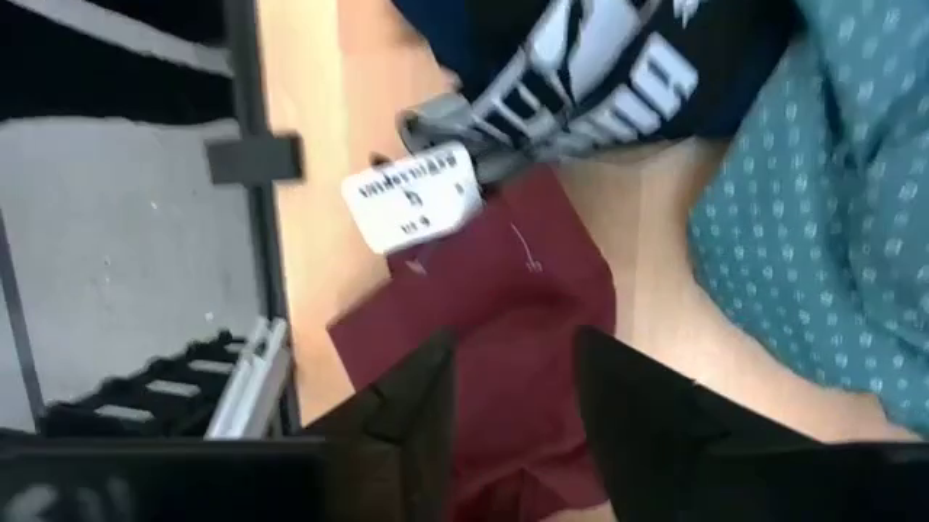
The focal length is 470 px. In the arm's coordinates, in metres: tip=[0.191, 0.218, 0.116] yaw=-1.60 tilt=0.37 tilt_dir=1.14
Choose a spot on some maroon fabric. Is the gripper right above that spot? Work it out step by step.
Maroon fabric: pixel (508, 283)
Where the gripper would land: (563, 268)
Gap right in the picture: about -0.022 m
Gap up in the picture: about -0.009 m
Picture right, in the arm's axes = (cos(yaw), sin(yaw)) = (cos(-1.60), sin(-1.60)) = (-0.029, -1.000)
Picture up, in the arm's axes = (-sin(yaw), cos(yaw)) = (1.000, -0.029)
Move = gap right * picture right + gap up * picture up = -0.022 * (-0.029, -1.000) + (-0.009) * (1.000, -0.029) = (-0.008, 0.022) m
Goal = tip + move = (0.191, 0.218) + (-0.008, 0.022) = (0.183, 0.240) m
Length of the move = sqrt((-0.008)^2 + 0.022^2) = 0.023 m
Lined up (within 0.02 m)? 0.023 >= 0.02, so no
